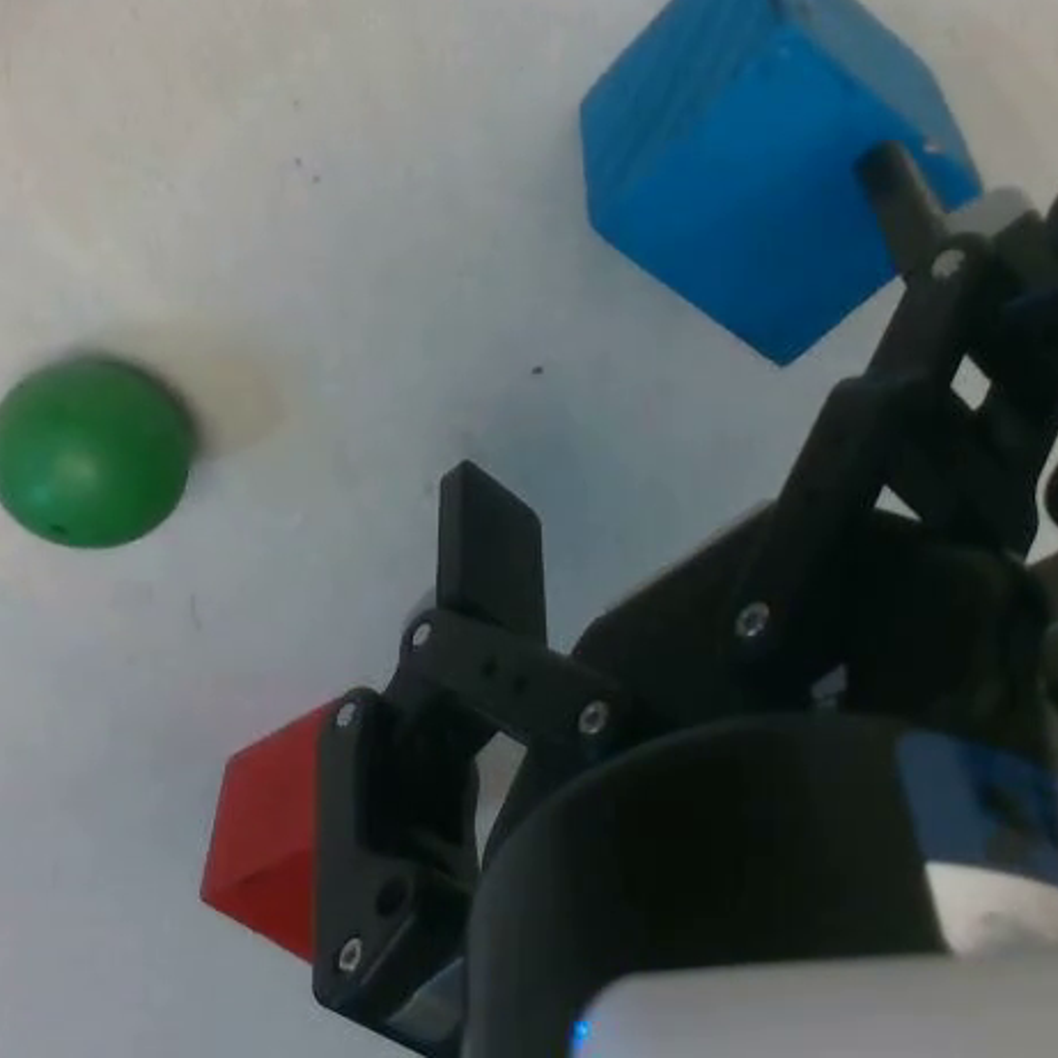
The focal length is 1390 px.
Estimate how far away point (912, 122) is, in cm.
23.4
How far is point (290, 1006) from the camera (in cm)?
54.8
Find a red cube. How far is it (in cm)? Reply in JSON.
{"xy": [267, 850], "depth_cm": 39.4}
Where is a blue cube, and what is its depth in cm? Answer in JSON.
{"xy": [765, 154], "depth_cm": 23.6}
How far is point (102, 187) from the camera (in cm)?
29.8
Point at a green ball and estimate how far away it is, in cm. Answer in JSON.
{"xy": [92, 450], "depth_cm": 30.3}
